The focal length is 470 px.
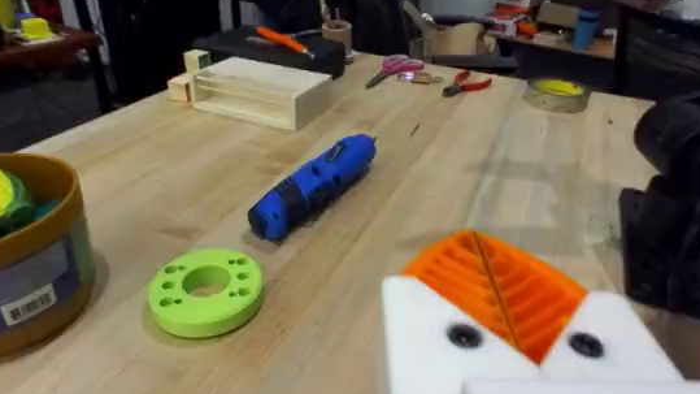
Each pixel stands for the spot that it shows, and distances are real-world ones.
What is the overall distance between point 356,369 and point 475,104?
0.580 metres

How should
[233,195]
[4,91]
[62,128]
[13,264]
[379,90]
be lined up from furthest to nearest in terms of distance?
[4,91], [62,128], [379,90], [233,195], [13,264]

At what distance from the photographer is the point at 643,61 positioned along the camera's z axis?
1.440m

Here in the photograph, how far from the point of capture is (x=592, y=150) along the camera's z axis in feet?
2.184

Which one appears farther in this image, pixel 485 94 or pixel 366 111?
pixel 485 94

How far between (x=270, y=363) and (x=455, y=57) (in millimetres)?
1124

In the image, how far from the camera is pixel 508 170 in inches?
23.72

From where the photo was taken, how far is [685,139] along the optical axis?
1.180ft

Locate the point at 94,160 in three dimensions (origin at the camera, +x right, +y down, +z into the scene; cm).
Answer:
(-31.1, -4.4, 58.4)

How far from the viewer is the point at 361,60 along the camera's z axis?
3.260ft

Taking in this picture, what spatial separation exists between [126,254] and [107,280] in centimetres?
3.5

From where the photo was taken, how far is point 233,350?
0.346 meters

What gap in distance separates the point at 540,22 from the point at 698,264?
6.871 ft

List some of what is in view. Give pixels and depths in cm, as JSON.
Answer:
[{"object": "tape roll", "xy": [556, 94], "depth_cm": 78.0}]

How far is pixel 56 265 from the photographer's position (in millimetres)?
328

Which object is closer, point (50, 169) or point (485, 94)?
point (50, 169)

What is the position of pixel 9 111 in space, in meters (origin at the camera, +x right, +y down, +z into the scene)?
(-1.995, -0.502, 2.833)

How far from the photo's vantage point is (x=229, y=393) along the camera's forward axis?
0.315m
